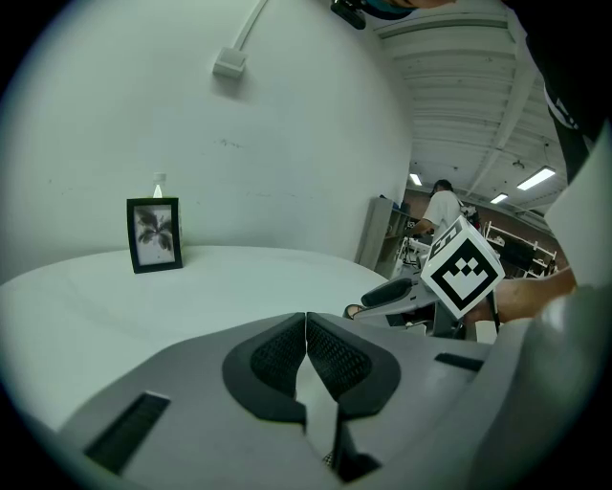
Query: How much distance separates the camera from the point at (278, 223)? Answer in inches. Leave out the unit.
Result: 22.9
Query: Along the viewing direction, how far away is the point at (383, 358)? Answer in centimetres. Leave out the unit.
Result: 5.0
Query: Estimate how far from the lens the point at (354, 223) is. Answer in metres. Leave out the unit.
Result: 0.968
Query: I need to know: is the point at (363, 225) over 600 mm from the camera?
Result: yes
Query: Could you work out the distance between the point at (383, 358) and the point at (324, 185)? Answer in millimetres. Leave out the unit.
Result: 714
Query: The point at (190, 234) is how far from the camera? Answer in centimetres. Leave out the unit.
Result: 37.8
